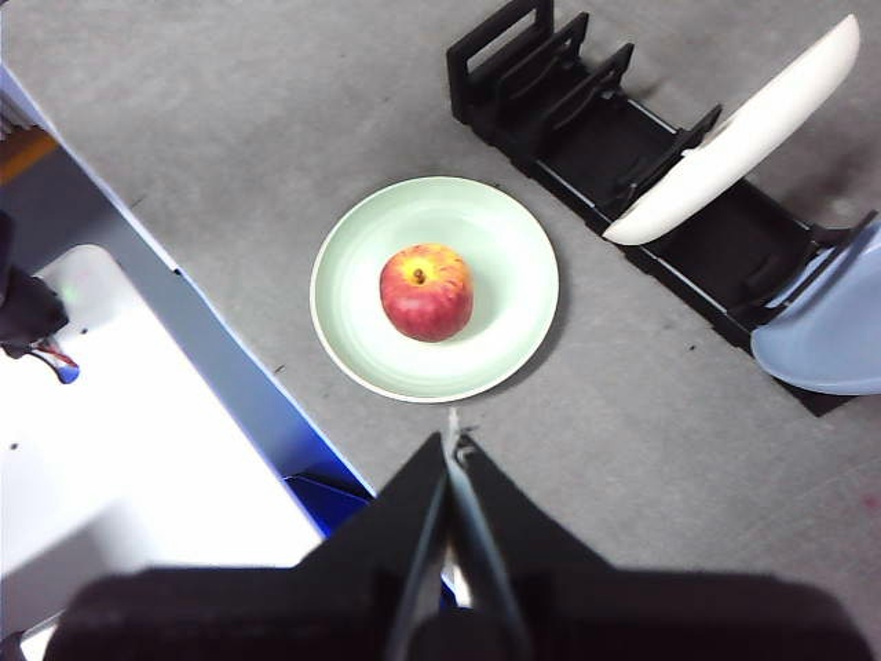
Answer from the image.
Could a hand that only just wraps around the apple manage to wrap around the plate at pixel (511, 295)?
1. no
2. yes
1. no
Would the gripper need to open less wide for the plate at pixel (511, 295) than for the apple?
1. no
2. yes
1. no
